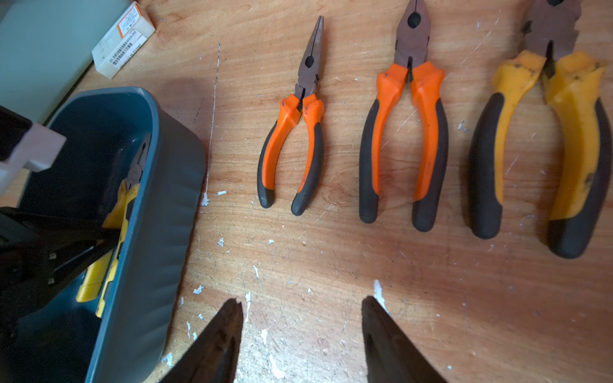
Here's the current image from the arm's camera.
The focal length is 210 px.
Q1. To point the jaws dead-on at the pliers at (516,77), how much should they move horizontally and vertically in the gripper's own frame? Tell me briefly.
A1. Go 5.0 in to the right and 3.4 in up.

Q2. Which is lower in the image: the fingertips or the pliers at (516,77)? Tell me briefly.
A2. The fingertips are lower in the image.

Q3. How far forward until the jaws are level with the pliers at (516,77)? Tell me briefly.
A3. Looks like 3.2 in.

